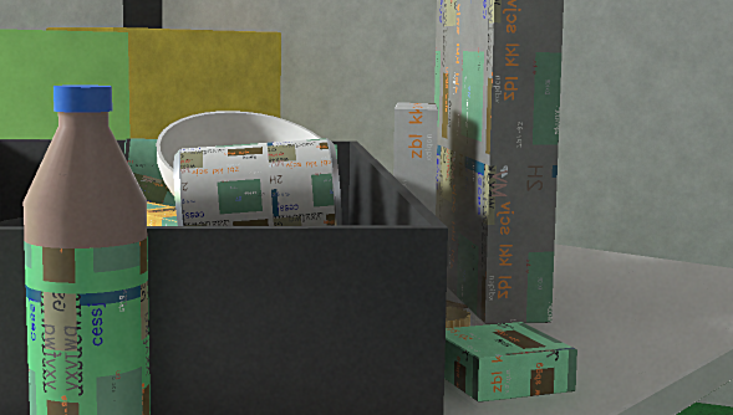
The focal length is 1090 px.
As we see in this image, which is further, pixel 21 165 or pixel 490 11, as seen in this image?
pixel 21 165

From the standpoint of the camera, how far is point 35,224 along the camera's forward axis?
561 millimetres

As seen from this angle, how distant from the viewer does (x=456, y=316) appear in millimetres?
876

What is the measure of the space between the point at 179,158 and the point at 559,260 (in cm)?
56.0

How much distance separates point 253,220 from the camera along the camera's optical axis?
728 millimetres

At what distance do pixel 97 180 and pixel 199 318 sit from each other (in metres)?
0.115

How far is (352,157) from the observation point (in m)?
1.184

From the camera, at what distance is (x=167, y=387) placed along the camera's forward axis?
2.093 feet

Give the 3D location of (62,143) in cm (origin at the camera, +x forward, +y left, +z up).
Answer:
(56.6, 15.8, 3.3)

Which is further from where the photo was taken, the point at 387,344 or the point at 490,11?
the point at 490,11

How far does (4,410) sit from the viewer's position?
63.0cm

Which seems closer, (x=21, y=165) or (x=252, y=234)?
(x=252, y=234)

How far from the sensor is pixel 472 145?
931 mm

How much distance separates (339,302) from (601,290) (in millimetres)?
458

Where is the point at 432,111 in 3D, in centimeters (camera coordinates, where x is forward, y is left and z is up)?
(90.0, -5.5, 8.0)

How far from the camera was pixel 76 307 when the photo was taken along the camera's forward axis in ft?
1.841

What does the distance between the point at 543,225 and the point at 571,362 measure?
194 mm
